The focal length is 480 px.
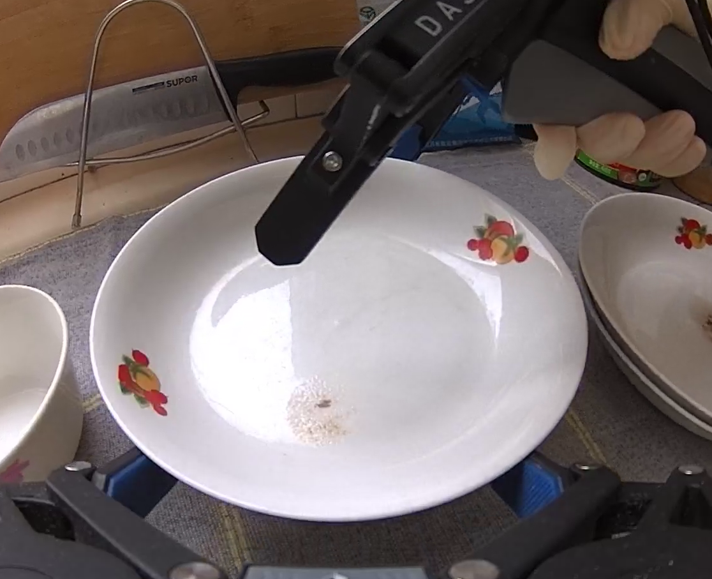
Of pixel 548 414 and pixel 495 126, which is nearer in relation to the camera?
pixel 548 414

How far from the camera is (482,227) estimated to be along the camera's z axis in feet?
0.678

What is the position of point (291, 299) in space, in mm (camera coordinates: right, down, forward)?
(-27, 4, 196)

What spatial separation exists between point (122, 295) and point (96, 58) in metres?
0.194

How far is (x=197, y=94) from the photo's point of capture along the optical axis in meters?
0.280

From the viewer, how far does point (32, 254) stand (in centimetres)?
27.1

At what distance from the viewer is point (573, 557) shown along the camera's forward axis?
5.6cm

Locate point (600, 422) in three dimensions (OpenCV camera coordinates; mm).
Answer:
(108, 56, 183)

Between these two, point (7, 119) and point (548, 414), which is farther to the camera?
point (7, 119)

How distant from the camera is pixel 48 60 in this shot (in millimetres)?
234

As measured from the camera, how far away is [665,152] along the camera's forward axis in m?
0.135

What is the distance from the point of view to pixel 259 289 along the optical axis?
0.646 ft

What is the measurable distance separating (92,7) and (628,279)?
1.238 ft

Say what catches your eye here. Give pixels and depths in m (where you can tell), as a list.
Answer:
- wire rack (149, 105)
- knife (117, 114): 0.263 m

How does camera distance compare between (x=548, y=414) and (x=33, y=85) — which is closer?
(x=548, y=414)

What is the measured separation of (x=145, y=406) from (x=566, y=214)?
0.288 meters

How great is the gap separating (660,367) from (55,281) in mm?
342

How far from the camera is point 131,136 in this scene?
0.907ft
